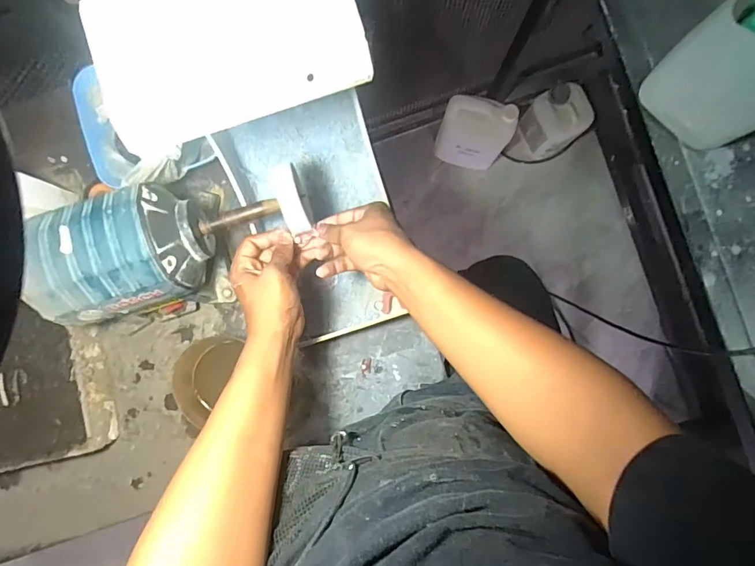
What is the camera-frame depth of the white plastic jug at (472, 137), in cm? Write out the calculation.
Edges: (441, 123), (510, 141)
Actual size across the view ≈ 19.9 cm
Apparent size = √((510 − 441)² + (141 − 123)²) = 71 px
Focal length ≈ 440 px
Depth = focal length × actual size / apparent size = 440 × 19.9 / 71 = 123.3 cm
